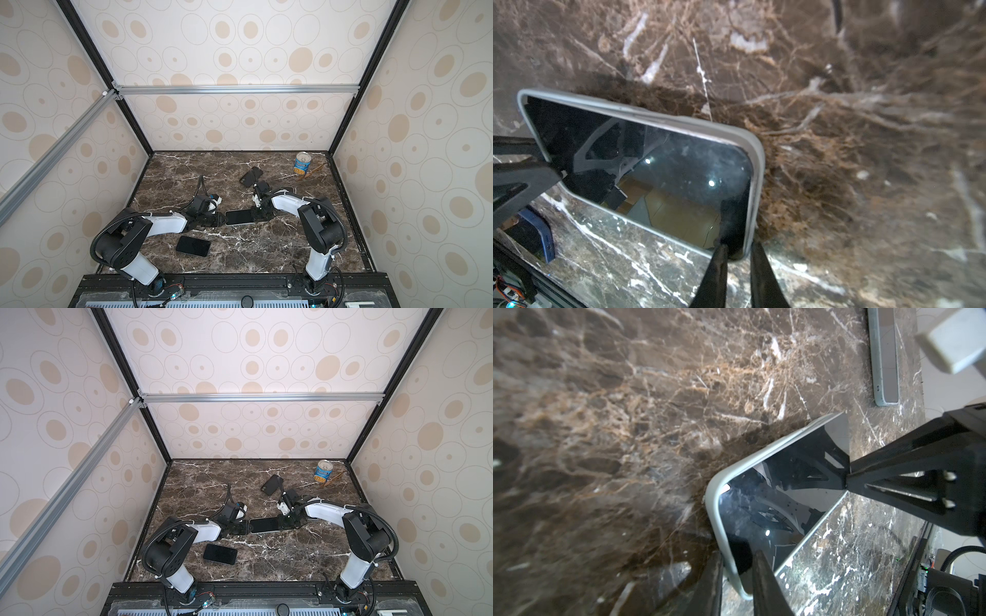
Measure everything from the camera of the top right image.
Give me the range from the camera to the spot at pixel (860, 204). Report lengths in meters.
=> ~0.074 meters
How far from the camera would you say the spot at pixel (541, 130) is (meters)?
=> ~0.106 meters
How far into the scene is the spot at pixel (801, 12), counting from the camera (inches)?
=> ~2.4 inches
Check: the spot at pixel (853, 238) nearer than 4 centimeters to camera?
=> No
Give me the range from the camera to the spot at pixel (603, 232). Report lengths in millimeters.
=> ~153 millimeters
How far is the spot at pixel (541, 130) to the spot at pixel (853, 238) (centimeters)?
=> ~18.4 centimeters
